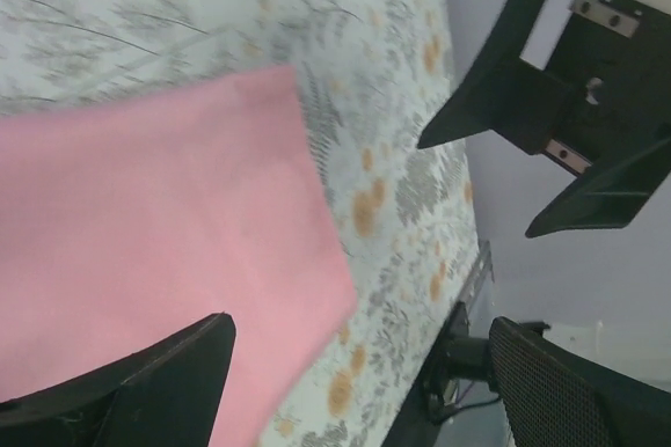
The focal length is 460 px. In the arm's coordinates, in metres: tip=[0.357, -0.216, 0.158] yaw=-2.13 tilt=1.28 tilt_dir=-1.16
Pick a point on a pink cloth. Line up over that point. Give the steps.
Pink cloth: at (160, 211)
Spot straight below the gripper: (94, 309)
Offset right in the image ≈ 0.035 m
Offset up in the image ≈ 0.052 m
Image right, in the arm's axes = (cos(yaw), sin(yaw)) = (cos(-2.13), sin(-2.13)) = (-0.531, -0.848)
Image up, in the arm's axes = (-sin(yaw), cos(yaw)) = (0.848, -0.531)
Move = offset right × image right + offset up × image up = 0.035 × (-0.531, -0.848) + 0.052 × (0.848, -0.531) = (0.026, -0.057) m
Target = tip + move = (0.357, -0.216) + (0.026, -0.057) = (0.383, -0.273) m
Length of the move = √(0.026² + (-0.057)²) = 0.063 m
Lined up already (within 0.02 m)? 0.063 ≥ 0.02, so no
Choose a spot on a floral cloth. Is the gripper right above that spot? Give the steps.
Floral cloth: at (369, 49)
Spot straight below the gripper: (94, 309)
Offset right in the image ≈ 0.264 m
Offset up in the image ≈ 0.247 m
Image right, in the arm's axes = (cos(yaw), sin(yaw)) = (cos(-2.13), sin(-2.13)) = (-0.531, -0.848)
Image up, in the arm's axes = (-sin(yaw), cos(yaw)) = (0.848, -0.531)
Move = offset right × image right + offset up × image up = 0.264 × (-0.531, -0.848) + 0.247 × (0.848, -0.531) = (0.069, -0.355) m
Target = tip + move = (0.357, -0.216) + (0.069, -0.355) = (0.426, -0.571) m
Length of the move = √(0.069² + (-0.355)²) = 0.362 m
Lined up (within 0.02 m)? 0.362 ≥ 0.02, so no
